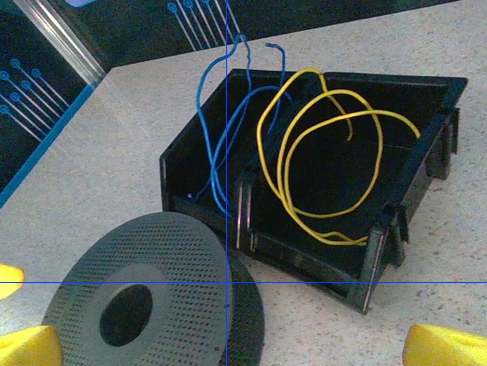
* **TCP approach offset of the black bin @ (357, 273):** 13.3 centimeters
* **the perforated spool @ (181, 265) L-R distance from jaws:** 3.9 centimeters to the left
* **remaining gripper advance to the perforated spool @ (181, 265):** 17.1 centimeters
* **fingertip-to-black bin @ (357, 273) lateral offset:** 9.1 centimeters to the right
